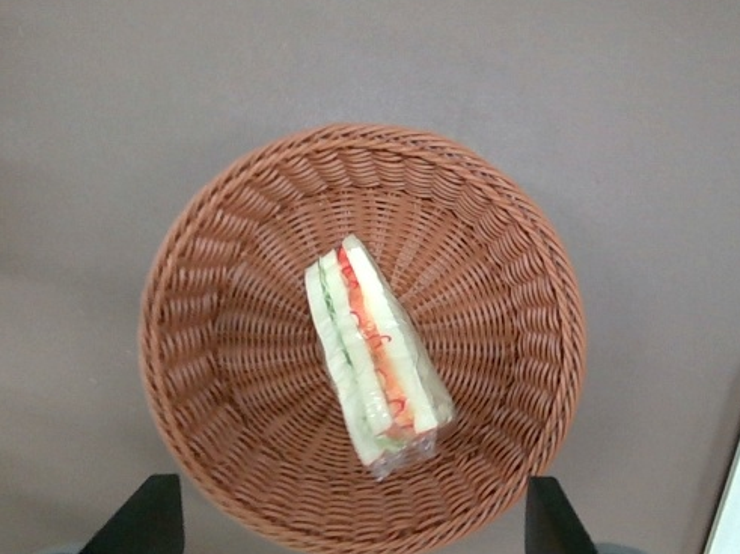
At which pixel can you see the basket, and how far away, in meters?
(249, 428), 0.435 meters

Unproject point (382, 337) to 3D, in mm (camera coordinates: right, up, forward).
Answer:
(7, -36, 342)

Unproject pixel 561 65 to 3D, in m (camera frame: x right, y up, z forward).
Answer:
(0.136, 0.150, 0.411)

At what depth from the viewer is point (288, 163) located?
0.378 meters

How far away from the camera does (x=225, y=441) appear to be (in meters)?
0.420

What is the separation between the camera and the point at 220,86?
0.424m

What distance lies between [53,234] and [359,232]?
0.740ft

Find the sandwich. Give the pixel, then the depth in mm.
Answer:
(377, 359), 335 mm

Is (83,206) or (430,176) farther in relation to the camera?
(83,206)

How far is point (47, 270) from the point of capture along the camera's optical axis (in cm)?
44.3

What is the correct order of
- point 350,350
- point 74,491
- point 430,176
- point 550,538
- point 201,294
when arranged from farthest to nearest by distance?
1. point 74,491
2. point 201,294
3. point 430,176
4. point 350,350
5. point 550,538

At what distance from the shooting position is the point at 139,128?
430 millimetres

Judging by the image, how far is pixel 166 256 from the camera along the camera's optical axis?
383mm

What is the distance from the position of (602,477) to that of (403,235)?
24.5 centimetres

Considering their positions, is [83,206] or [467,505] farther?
[83,206]

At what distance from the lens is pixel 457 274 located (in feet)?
1.355

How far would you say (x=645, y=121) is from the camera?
1.351 ft

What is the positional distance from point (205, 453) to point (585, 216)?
1.046ft

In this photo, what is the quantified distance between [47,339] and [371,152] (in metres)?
0.283
